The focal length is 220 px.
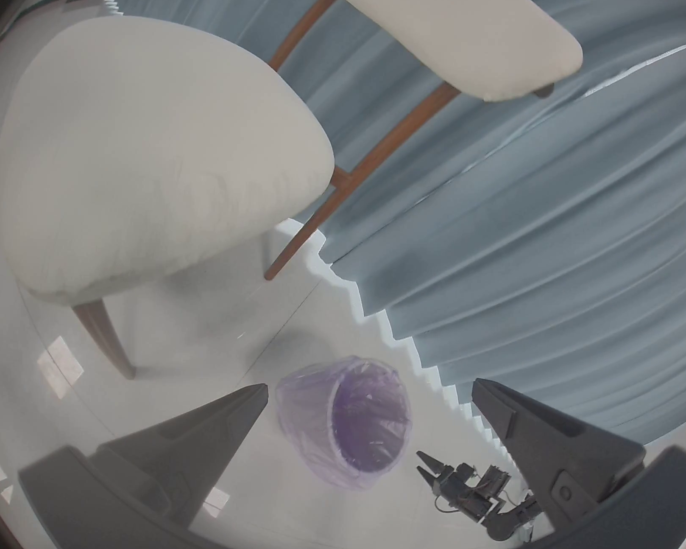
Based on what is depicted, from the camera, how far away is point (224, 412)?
0.07m

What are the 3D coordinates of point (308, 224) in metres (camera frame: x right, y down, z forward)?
(-0.074, -0.105, 0.459)

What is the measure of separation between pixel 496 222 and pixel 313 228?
0.48 metres

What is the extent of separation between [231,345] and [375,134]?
0.63 m

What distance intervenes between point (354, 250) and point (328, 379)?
1.426ft

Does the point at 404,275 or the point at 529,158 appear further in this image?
the point at 404,275

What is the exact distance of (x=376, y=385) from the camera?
44.6 cm

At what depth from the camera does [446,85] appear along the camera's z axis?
22.5cm

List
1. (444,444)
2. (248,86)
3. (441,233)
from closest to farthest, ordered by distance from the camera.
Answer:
(248,86) < (441,233) < (444,444)

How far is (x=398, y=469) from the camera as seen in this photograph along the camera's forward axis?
60.2cm

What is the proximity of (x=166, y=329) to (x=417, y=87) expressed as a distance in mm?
776

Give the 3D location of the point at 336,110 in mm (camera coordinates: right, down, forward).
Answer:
(-28, -437, 507)

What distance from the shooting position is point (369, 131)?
1.612 ft

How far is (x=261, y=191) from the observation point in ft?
0.52

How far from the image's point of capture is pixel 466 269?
0.67 meters

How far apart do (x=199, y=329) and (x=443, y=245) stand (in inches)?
26.96

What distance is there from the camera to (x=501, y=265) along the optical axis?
0.58m

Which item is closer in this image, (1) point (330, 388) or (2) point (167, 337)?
(1) point (330, 388)

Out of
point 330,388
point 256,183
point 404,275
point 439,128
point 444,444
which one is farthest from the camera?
point 444,444

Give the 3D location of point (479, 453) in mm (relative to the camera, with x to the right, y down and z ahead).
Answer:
(795, 1094, 934)

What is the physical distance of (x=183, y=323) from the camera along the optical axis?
435mm

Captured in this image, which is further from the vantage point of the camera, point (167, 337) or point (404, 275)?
point (404, 275)

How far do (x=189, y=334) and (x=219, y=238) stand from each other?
0.43 metres
